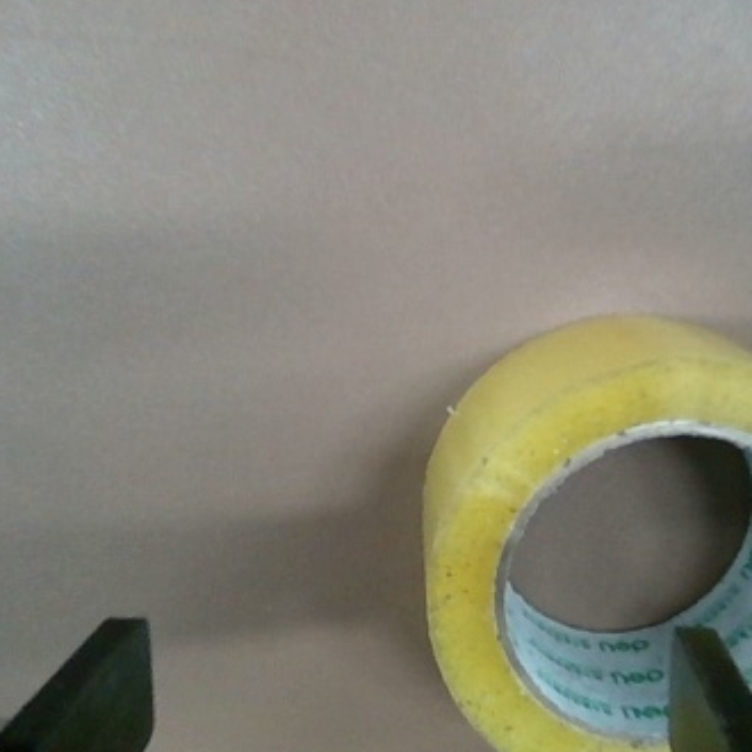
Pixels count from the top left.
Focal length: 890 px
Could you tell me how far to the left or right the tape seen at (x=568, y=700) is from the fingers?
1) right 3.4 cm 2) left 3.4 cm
1) right 3.4 cm

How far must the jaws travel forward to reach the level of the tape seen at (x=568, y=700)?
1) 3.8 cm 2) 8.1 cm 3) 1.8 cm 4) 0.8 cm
1) 3.8 cm

